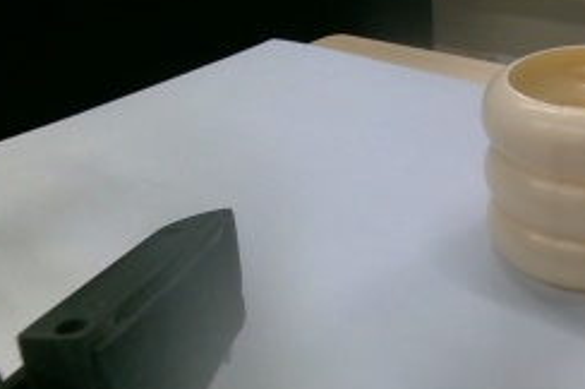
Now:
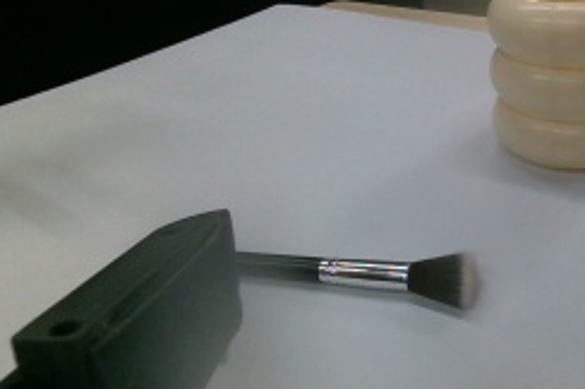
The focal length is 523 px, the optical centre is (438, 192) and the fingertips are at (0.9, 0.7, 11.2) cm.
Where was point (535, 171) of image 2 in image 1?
[536, 288]
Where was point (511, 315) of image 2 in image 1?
out of view
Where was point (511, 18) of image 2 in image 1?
[510, 116]
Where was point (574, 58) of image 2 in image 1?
[582, 173]
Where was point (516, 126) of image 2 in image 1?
[514, 234]
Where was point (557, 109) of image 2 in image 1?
[561, 225]
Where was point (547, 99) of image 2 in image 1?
[550, 212]
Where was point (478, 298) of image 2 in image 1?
out of view
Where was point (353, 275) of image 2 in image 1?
out of view
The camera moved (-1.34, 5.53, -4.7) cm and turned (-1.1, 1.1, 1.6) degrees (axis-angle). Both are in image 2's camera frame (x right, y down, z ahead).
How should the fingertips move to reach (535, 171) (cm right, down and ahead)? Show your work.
In image 1: (536, 288)
Lens distortion: small
With the camera's turn undone = (536, 288) rotated by (1.1, -1.1, -1.6) degrees = (528, 275)
Parallax in y = 275 − 171 = 104 px
Pixels from centre = 275 − 192 = 83 px
Depth = (focal length × move down − pixels from centre × move ahead) ÷ parallax = (523 × 5.53 − 83 × (-4.7)) ÷ 104 = (2892.19 − (-390.1)) ÷ 104 = 3282.29 ÷ 104 = 31.6 cm
Right of the camera = (x − centre x) × depth ÷ focal length = (535 − 438) × 31.6 ÷ 523 = 5.9 cm
Down from the camera = (y − centre y) × depth ÷ focal length = (171 − 192) × 31.6 ÷ 523 = -1.3 cm
Offset = (right, down, depth) − fingertips = (5.9, -1.3, 31.6) − (0.9, 0.7, 11.2) = (5.0, -2.0, 20.4) cm
Is that point where the fingertips would close? no
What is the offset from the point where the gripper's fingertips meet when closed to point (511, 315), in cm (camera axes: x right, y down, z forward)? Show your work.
In image 1: out of view, so can't triangulate
Estimated depth ≈ 22.8 cm
Right of the camera = (x − centre x) × depth ÷ focal length = (511 − 438) × 22.8 ÷ 523 = 3.2 cm
Down from the camera = (y − centre y) × depth ÷ focal length = (315 − 192) × 22.8 ÷ 523 = 5.4 cm
Offset = (right, down, depth) − fingertips = (3.2, 5.4, 22.8) − (0.9, 0.7, 11.2) = (2.3, 4.7, 11.6) cm
Is that point where the fingertips would close? no
